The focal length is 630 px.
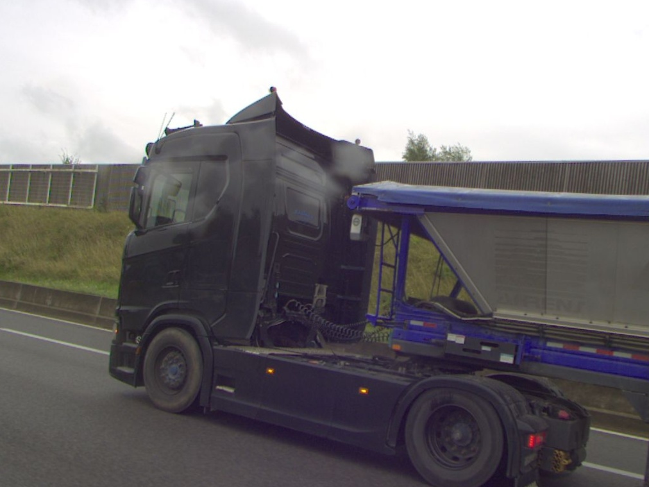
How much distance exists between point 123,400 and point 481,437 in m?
4.82

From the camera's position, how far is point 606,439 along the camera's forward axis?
17.0 ft

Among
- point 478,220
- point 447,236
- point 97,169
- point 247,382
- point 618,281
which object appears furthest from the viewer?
point 97,169

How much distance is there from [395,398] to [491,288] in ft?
6.51

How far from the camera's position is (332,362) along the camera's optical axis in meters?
7.03

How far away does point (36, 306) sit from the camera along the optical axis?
74.2ft

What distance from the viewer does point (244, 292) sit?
24.0 feet

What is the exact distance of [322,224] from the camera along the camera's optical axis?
698 cm

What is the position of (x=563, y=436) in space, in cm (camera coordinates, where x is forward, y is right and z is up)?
(527, 207, -160)

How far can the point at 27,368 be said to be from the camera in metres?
9.83

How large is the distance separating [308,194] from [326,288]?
1.11m

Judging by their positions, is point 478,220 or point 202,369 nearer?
point 478,220

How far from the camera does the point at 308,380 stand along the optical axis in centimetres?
663

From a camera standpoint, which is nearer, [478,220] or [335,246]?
[478,220]

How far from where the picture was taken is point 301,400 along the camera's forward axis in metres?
6.63

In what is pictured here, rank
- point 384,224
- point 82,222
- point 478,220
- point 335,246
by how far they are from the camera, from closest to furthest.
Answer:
point 478,220 → point 335,246 → point 384,224 → point 82,222

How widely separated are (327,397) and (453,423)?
1.33 m

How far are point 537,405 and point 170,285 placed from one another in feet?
15.6

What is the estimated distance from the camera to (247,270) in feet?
24.4

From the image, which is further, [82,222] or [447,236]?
[82,222]

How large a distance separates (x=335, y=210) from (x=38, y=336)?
10.5 meters

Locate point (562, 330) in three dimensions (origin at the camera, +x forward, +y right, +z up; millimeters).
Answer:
(5865, 2256, -789)

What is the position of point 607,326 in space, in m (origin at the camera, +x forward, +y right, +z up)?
(5.61, 2.57, -0.72)
